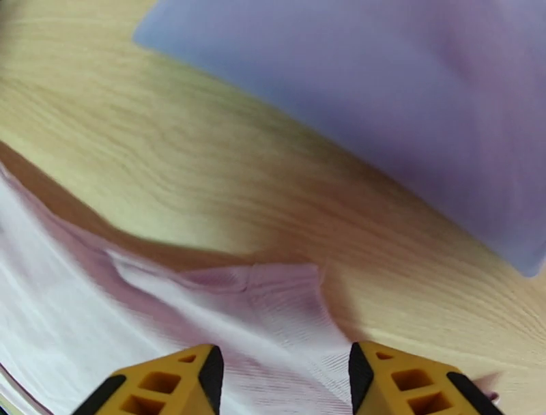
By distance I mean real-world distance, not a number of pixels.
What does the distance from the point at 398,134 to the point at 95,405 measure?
0.398ft

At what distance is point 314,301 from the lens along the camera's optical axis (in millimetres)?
123

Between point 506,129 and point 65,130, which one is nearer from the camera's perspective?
point 506,129

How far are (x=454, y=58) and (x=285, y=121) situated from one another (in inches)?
2.96

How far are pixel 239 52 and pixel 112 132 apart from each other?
0.068 meters

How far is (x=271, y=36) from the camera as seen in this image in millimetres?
82

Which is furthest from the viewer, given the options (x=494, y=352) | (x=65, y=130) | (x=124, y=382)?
(x=494, y=352)

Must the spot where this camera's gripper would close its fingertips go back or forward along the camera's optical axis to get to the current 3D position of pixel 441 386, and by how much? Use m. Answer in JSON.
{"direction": "back", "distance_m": 0.035}

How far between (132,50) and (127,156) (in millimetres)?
52

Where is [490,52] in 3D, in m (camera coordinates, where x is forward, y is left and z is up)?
(0.080, -0.089, 0.070)

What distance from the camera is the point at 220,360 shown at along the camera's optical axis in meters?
0.089

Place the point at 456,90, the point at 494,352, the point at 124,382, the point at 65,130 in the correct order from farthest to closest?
the point at 494,352 → the point at 65,130 → the point at 456,90 → the point at 124,382

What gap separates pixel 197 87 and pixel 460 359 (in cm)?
20.7

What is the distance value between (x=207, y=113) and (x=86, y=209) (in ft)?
0.242

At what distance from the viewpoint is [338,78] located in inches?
3.34

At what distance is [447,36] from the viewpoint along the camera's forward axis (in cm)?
8.1

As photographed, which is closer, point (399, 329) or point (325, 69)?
point (325, 69)

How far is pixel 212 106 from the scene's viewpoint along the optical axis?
0.353ft

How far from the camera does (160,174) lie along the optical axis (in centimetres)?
11.1

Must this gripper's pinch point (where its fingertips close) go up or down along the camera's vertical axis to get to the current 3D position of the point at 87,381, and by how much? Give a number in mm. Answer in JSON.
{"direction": "down", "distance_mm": 62}

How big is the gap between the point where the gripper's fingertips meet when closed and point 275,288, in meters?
0.036

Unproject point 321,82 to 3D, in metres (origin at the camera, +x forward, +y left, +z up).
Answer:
(0.086, -0.013, 0.043)

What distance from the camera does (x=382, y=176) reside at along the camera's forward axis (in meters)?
0.115

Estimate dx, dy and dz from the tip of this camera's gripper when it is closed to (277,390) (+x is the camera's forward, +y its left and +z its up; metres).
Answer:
(0.041, 0.005, -0.044)

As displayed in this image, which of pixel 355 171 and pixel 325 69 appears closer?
pixel 325 69

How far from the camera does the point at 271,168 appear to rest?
0.370 feet

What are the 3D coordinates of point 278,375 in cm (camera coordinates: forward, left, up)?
(12.9, 0.2, -8.1)
